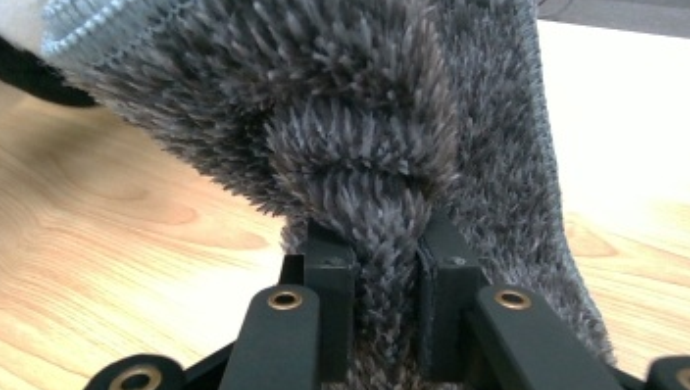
Comparing how far point x=377, y=177 and point x=24, y=102 are from the camera, the nearer is point x=377, y=177.
Of the two, point x=134, y=332 and point x=183, y=118, the farther is point x=134, y=332.
Seen from the camera, point x=563, y=75 lies at a depth of 28 centimeters.
The camera is separated from point x=620, y=251 by 20 centimeters.
Seen from the camera, point x=51, y=389 lies at a depth of 20 centimeters.
A string stretched from point x=377, y=177 to point x=51, y=389 would measure 21 centimeters.
